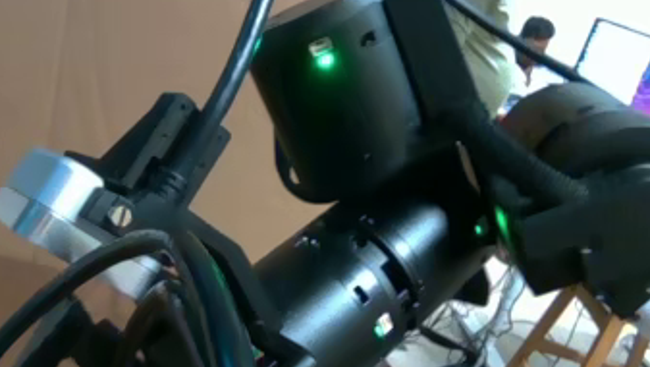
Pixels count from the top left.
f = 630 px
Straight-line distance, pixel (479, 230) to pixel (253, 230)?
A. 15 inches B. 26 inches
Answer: B
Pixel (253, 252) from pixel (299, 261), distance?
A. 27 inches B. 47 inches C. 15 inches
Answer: A
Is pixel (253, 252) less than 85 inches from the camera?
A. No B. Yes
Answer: B
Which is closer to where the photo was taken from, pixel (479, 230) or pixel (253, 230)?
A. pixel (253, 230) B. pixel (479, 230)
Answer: B
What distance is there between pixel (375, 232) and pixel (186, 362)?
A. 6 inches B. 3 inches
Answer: B
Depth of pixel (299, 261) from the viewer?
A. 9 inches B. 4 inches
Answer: A
